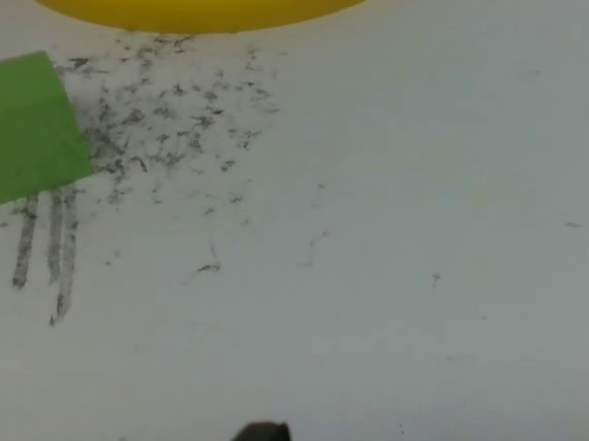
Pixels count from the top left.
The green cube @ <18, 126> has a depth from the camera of 33.1 centimeters.
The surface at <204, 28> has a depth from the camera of 41.9 centimeters.
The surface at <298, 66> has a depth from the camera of 39.5 centimeters.
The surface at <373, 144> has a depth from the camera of 35.1 centimeters.
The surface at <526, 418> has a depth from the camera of 25.1 centimeters.
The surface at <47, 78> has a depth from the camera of 33.8 centimeters.
